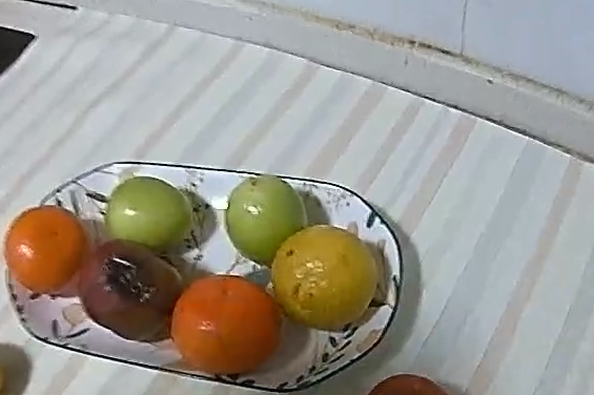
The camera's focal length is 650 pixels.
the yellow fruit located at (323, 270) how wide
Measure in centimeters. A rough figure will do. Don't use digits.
Six centimetres
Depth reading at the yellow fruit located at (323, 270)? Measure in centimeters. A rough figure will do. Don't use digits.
Thirty-seven centimetres
